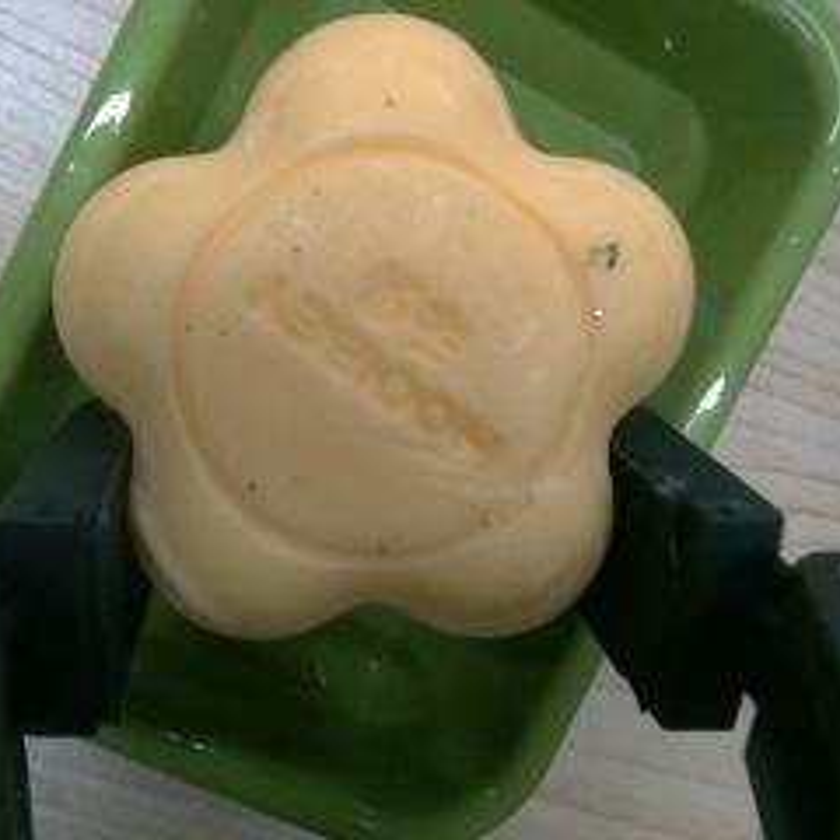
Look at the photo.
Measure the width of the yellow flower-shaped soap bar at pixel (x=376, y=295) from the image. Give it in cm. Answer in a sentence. A grasp on the yellow flower-shaped soap bar at pixel (x=376, y=295) requires a jaw opening of about 6.1 cm.
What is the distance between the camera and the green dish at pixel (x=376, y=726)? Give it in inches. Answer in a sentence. The green dish at pixel (x=376, y=726) lies at roughly 4.9 in from the camera.
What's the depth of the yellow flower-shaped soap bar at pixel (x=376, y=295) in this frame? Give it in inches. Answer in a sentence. The distance from the camera to the yellow flower-shaped soap bar at pixel (x=376, y=295) is 2.7 in.
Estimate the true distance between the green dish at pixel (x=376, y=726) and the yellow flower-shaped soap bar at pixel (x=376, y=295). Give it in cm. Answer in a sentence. The estimated distance from the yellow flower-shaped soap bar at pixel (x=376, y=295) to the green dish at pixel (x=376, y=726) is 8.3 cm.
